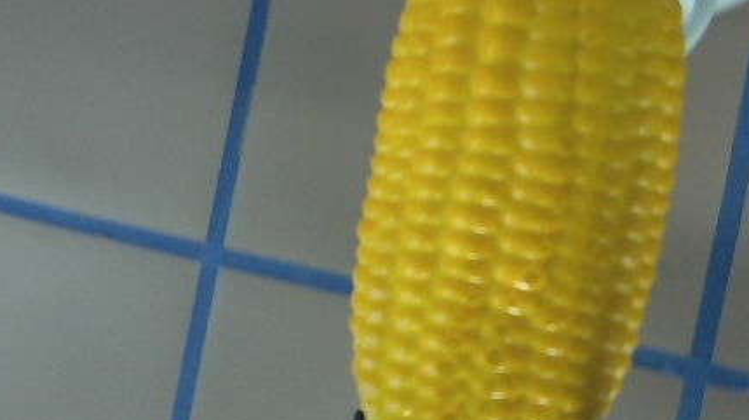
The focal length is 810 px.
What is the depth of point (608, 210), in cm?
13.0
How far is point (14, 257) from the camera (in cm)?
41.2
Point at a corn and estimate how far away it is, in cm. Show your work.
Location: (511, 230)
Edges: (359, 237), (649, 288)
Size in the image = √((649 − 359)² + (288 − 237)²) = 294 px
Real size ≈ 5.0 cm
Distance = focal length × real size ÷ size in the image = 810 × 5.0 ÷ 294 = 13.8 cm
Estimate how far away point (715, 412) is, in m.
0.359
